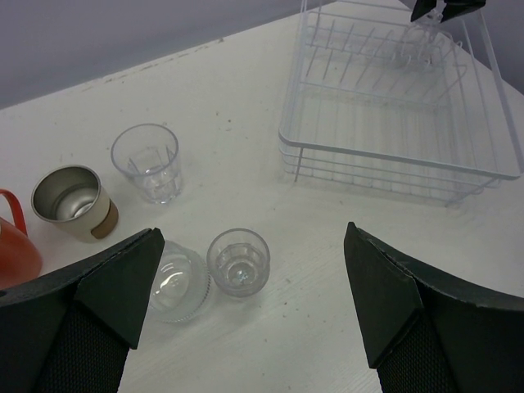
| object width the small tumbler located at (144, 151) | 10.7 centimetres |
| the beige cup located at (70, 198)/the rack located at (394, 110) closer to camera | The beige cup |
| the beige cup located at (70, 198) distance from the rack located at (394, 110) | 54.2 centimetres |
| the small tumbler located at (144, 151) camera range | 44.9 centimetres |
